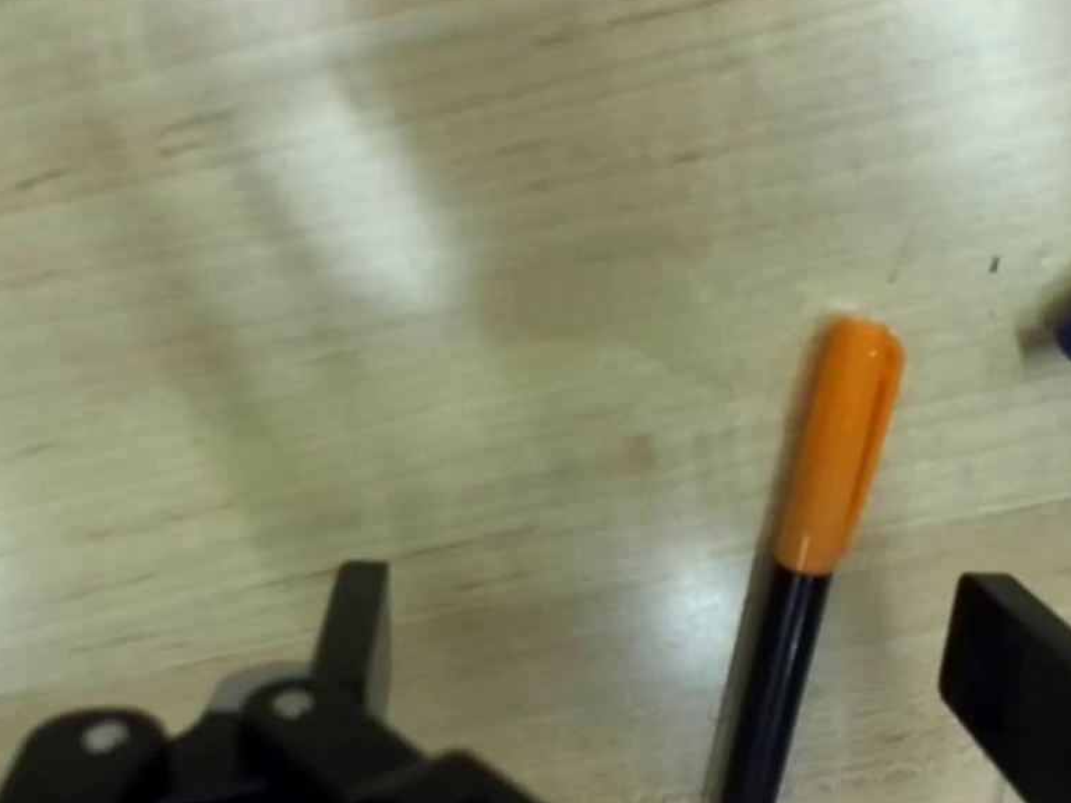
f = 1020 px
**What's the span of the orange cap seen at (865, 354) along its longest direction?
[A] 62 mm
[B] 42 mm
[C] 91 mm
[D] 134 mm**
B

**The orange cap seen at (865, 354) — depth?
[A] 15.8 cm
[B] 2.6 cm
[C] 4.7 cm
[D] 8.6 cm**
A

